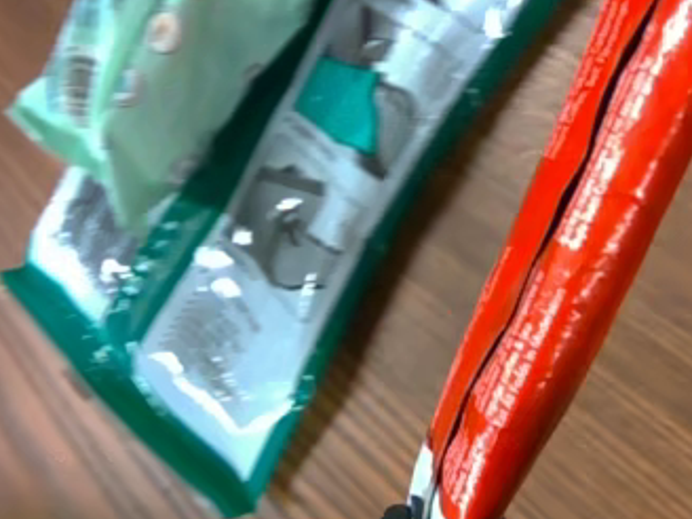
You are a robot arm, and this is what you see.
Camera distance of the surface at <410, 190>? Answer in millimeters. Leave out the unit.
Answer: 193
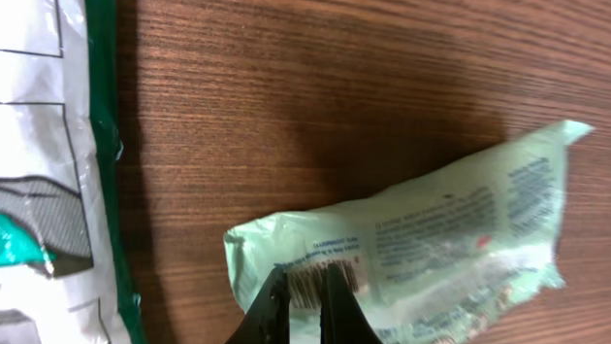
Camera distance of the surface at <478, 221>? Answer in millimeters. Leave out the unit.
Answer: 105
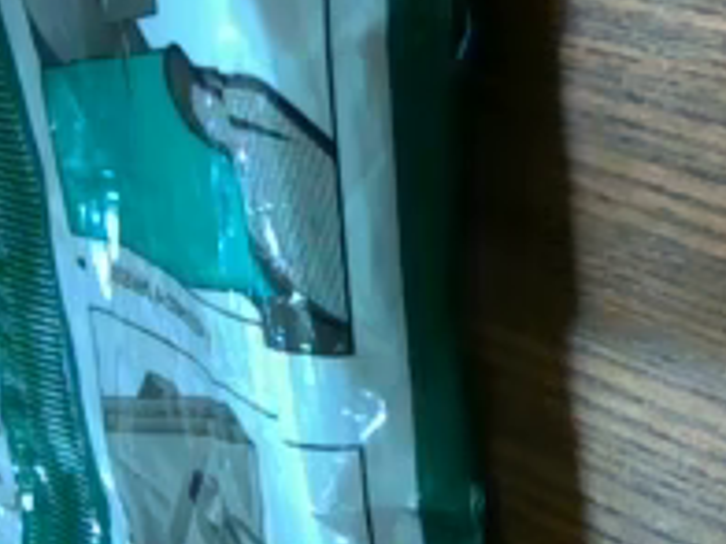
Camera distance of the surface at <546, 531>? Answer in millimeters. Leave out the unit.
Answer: 122
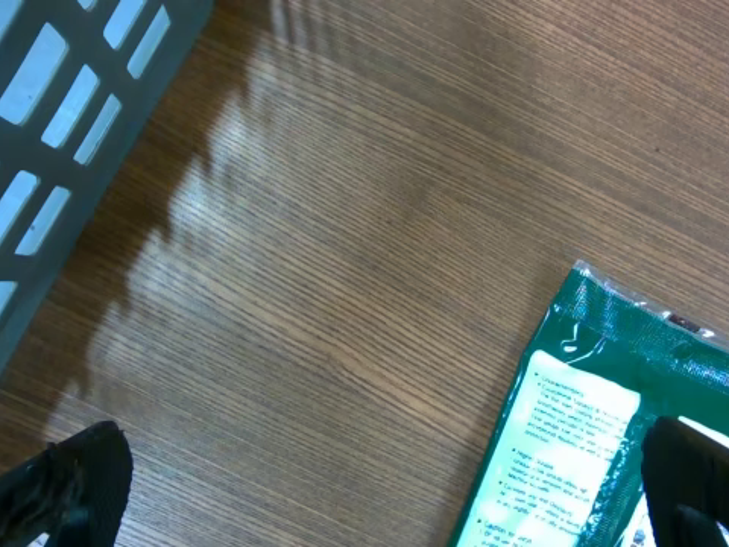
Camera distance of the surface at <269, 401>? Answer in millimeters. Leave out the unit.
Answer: 224
